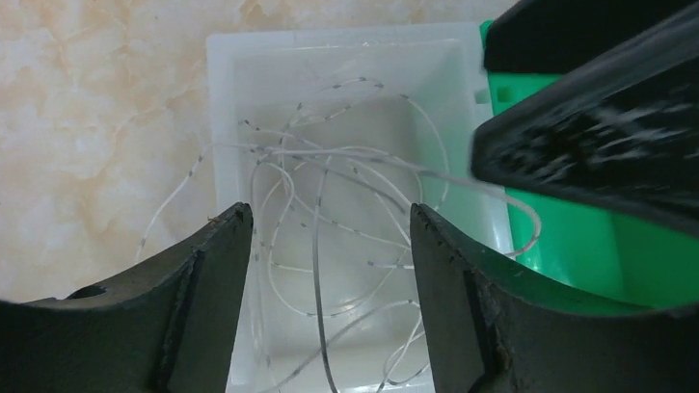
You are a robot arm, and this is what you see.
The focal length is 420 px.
In the approach direction, what's the distance between the fingertips and the green plastic bin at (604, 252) (inches)? Leave out the unit.

1.7

Determine the left-right offset of the green plastic bin from the fingertips. Measure in inches.

right 6.8

